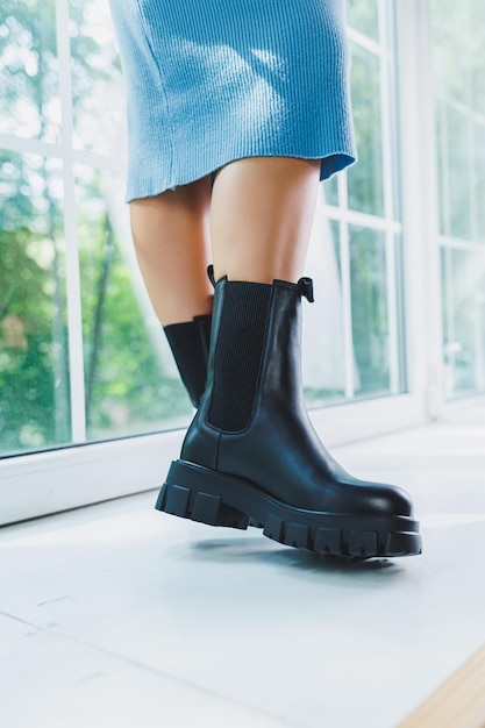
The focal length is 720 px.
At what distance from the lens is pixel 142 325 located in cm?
247

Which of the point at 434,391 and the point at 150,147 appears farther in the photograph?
the point at 434,391

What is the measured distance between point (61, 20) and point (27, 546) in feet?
2.79

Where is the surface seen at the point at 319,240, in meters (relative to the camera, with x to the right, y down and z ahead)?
(0.21, -0.33, 1.94)

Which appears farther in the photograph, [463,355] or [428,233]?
[463,355]

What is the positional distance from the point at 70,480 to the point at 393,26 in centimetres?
168

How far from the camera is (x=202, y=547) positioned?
838mm

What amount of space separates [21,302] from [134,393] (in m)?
1.01

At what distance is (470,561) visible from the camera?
737 millimetres

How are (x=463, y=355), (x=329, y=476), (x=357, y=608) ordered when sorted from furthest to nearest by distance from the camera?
(x=463, y=355) → (x=329, y=476) → (x=357, y=608)

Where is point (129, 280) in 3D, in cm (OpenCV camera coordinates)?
(-35, -25, 222)

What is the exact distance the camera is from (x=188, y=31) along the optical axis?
0.82 m

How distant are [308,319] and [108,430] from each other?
64cm

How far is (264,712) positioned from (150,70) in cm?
72

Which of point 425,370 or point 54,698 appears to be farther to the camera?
point 425,370

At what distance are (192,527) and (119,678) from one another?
46 cm

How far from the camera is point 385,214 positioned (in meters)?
2.09

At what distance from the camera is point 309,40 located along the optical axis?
76 cm

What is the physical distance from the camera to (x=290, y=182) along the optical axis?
76 cm

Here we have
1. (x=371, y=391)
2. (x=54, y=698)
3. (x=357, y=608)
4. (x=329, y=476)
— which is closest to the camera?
(x=54, y=698)

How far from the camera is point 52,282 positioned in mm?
1318

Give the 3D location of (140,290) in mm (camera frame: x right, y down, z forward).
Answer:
(-319, -230, 2258)

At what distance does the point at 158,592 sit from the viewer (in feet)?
2.19
